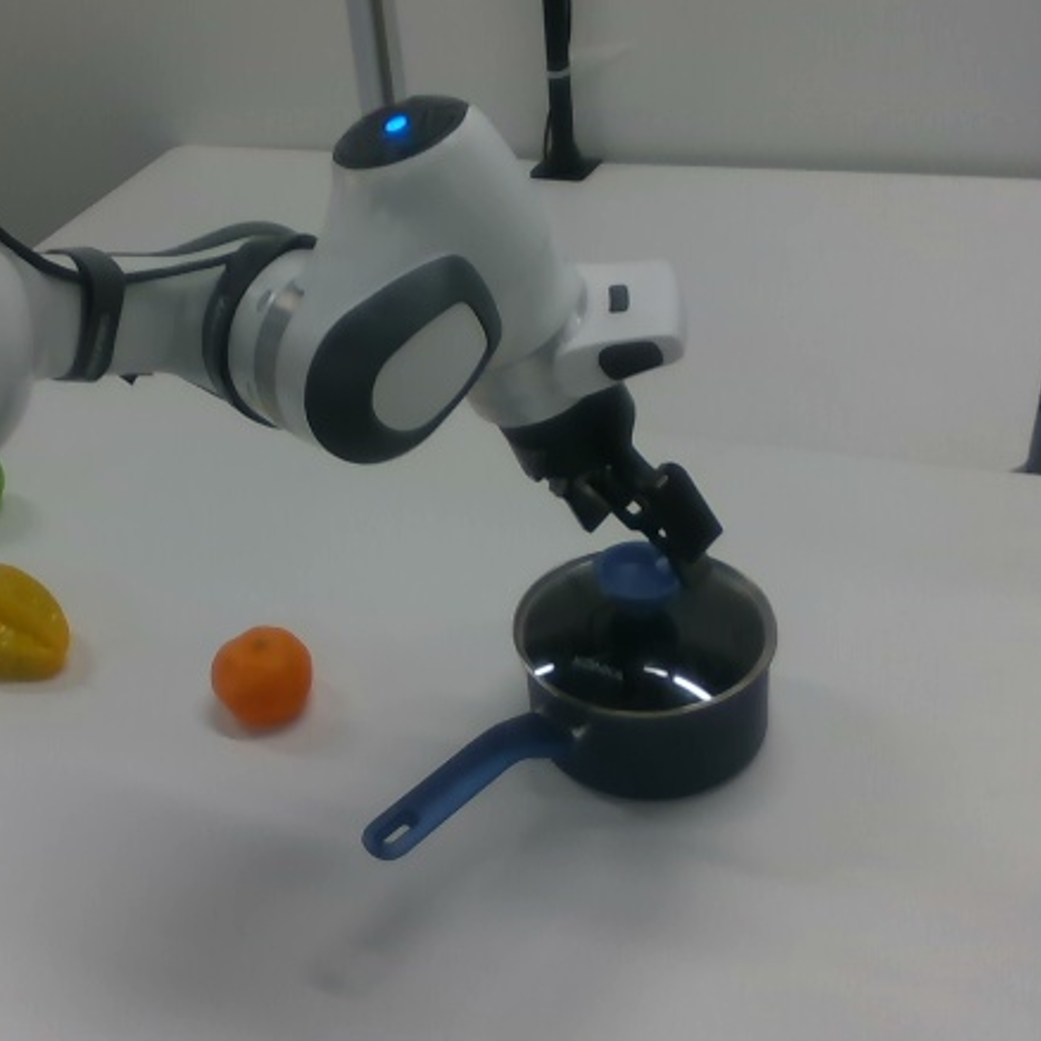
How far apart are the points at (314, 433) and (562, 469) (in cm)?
18.1
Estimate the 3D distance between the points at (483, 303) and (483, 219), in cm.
4.0
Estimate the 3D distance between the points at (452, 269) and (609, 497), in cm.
21.2
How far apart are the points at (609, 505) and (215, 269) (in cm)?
27.0
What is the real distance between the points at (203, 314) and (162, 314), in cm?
2.1
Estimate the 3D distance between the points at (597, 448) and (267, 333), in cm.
21.1
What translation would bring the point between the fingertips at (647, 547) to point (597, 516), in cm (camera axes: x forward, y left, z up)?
3.0, 2.6, 1.9
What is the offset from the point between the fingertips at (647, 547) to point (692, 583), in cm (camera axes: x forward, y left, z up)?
-4.3, -1.8, -1.9
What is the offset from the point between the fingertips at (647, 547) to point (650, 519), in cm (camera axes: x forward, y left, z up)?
-7.2, 1.3, 2.0
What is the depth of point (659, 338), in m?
0.741
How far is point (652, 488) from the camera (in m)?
0.799
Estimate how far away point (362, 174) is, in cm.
68.1
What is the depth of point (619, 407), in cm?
80.2
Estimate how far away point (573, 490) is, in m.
0.921
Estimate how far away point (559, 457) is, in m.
0.805
